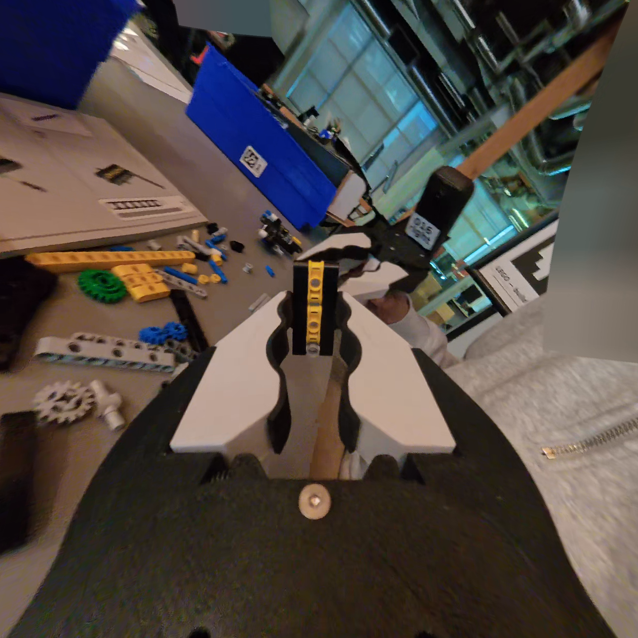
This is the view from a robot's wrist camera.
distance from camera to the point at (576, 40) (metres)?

2.501 m

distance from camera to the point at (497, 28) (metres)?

3.138 m

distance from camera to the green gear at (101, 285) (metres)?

0.147 m

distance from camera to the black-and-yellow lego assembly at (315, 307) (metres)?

0.146 m

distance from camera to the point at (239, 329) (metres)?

0.102 m

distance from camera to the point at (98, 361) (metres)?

0.127 m

